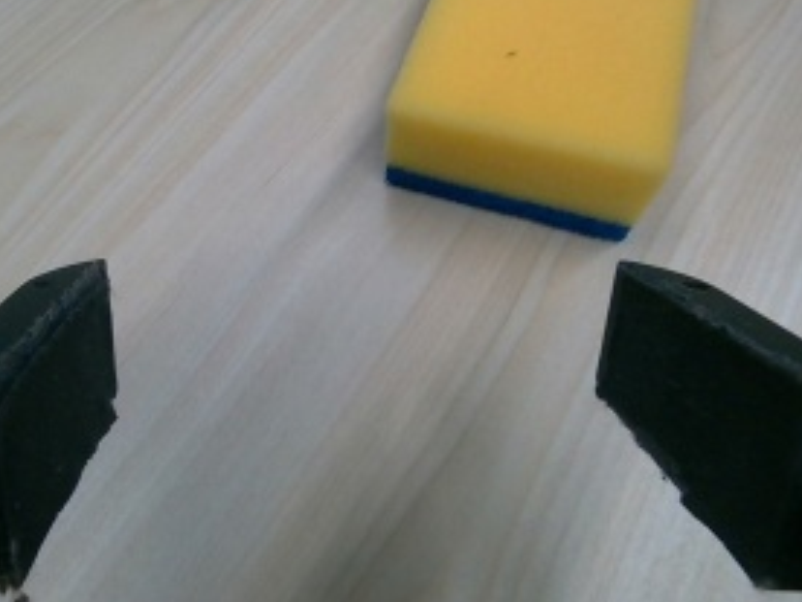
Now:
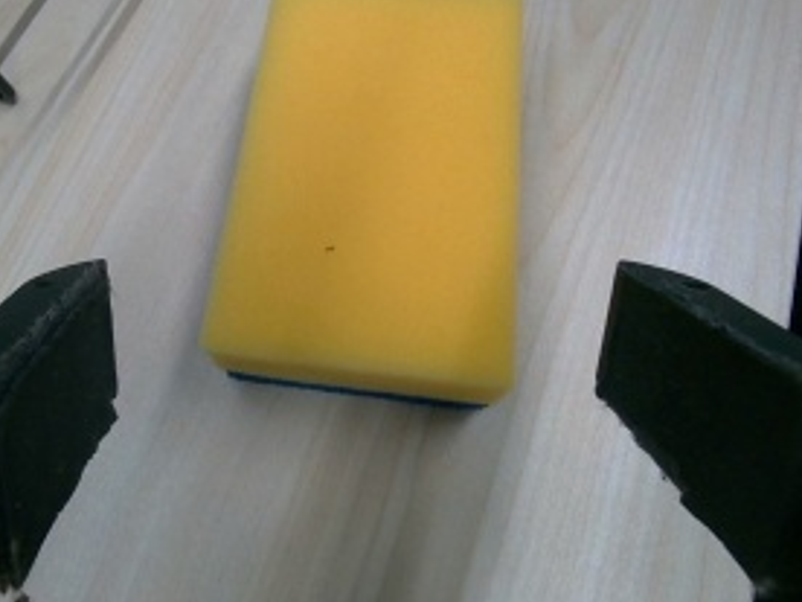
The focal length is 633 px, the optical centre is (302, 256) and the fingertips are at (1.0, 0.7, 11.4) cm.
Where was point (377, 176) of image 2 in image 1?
[561, 8]
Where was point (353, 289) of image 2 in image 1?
[528, 84]
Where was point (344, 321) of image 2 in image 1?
[517, 105]
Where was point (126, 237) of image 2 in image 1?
[307, 71]
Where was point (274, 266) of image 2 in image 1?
[460, 59]
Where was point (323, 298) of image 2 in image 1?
[501, 86]
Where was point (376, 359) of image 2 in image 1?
[542, 137]
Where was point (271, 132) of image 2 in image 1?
out of view
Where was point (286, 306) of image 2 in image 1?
[467, 88]
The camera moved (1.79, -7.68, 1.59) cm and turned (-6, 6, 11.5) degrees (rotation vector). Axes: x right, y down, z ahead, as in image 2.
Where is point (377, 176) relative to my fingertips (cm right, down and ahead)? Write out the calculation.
Same point in image 1: (561, 8)
Lens distortion: small
Corrected for the turn = (561, 8) rotated by (6, -6, -11.5) degrees = (437, -104)
Disparity in y = -104 - 176 = -280 px
Pixels from centre = -104 - 256 = -360 px
Depth = (focal length * move down - pixels from centre * move ahead) / disparity = (633 * (-7.68) - (-360) * 1.59) / (-280) = (-4861.44 - (-572.4)) / (-280) = -4289.04 / (-280) = 15.3 cm
Right of the camera = (x - centre x) * depth / focal length = (377 - 302) * 15.3 / 633 = 1.8 cm
Down from the camera = (y - centre y) * depth / focal length = (176 - 256) * 15.3 / 633 = -1.9 cm
From the fingertips = (right, down, depth) - fingertips = (1.8, -1.9, 15.3) - (1.0, 0.7, 11.4) = (0.8, -2.6, 3.9) cm
Between the fingers? no
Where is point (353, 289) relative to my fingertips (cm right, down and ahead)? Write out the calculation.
Same point in image 1: (528, 84)
Lens distortion: small
Corrected for the turn = (528, 84) rotated by (6, -6, -11.5) degrees = (418, -19)
Disparity in y = -19 - 289 = -308 px
Pixels from centre = -19 - 256 = -275 px
Depth = (focal length * move down - pixels from centre * move ahead) / disparity = (633 * (-7.68) - (-275) * 1.59) / (-308) = (-4861.44 - (-437.25)) / (-308) = -4424.19 / (-308) = 14.4 cm
Right of the camera = (x - centre x) * depth / focal length = (353 - 302) * 14.4 / 633 = 1.2 cm
Down from the camera = (y - centre y) * depth / focal length = (289 - 256) * 14.4 / 633 = 0.8 cm
From the fingertips = (right, down, depth) - fingertips = (1.2, 0.8, 14.4) - (1.0, 0.7, 11.4) = (0.2, 0.1, 3.0) cm
Between the fingers? no
